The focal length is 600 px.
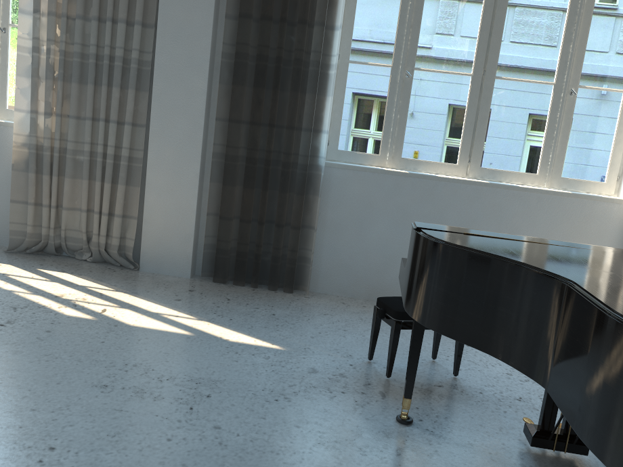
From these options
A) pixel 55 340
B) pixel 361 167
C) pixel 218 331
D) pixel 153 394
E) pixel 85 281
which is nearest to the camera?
pixel 153 394

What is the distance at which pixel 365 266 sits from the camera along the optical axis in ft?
13.7

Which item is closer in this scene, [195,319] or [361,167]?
[195,319]

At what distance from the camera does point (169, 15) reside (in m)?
3.93

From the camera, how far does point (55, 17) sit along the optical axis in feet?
13.3

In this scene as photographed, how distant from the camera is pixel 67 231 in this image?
4288 millimetres

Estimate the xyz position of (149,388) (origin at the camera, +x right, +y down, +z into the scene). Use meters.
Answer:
(-0.67, 0.64, 2.46)

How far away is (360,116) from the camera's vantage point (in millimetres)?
4128

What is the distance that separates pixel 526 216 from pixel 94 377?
2.88m

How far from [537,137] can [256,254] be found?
2.04 m

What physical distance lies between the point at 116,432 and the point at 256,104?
2433 mm

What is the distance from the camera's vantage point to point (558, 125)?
157 inches

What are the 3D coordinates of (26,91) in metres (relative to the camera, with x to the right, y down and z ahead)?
(-1.99, -0.99, 4.17)

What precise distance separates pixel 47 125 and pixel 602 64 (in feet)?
12.3

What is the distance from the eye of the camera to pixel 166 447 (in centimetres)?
204

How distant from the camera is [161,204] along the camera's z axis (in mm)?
4140

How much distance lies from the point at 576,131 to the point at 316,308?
2.08 meters

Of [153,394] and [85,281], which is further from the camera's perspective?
[85,281]

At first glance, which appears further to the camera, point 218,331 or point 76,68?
point 76,68

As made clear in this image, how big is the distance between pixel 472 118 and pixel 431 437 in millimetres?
2392

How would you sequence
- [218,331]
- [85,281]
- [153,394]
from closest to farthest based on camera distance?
1. [153,394]
2. [218,331]
3. [85,281]

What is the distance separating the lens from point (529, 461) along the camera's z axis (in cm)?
227

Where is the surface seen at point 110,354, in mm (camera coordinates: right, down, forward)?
(-927, 556, 2748)
